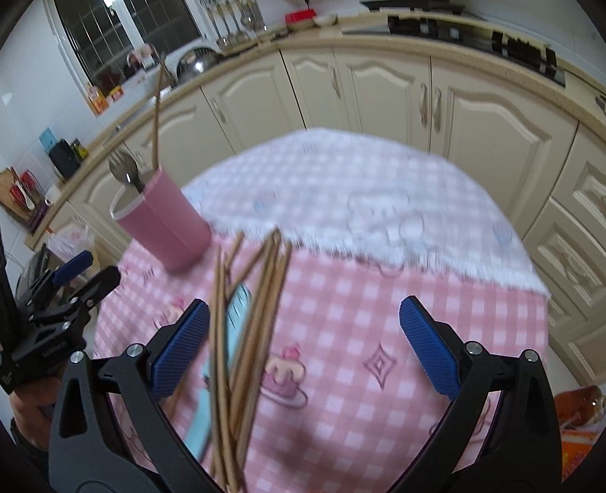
What is the distance between the camera and the spot at pixel 241,267? About 24.5 cm.
Straight-line distance, the spot at pixel 241,267 to the spot at pixel 345,44? 77.8 cm or so.
I want to know how far the spot at pixel 345,44 is from the camera. Somewhere near 56.3 cm.
Which has the larger depth value, the spot at pixel 353,46 or the spot at pixel 177,231? The spot at pixel 353,46 is further.
Need to know how much deeper the spot at pixel 255,103 is than the spot at pixel 410,117. Roughly 39.8 cm.
Estimate the real-world distance between the spot at pixel 177,231 and the spot at pixel 410,117. Looks like 71.3 cm.
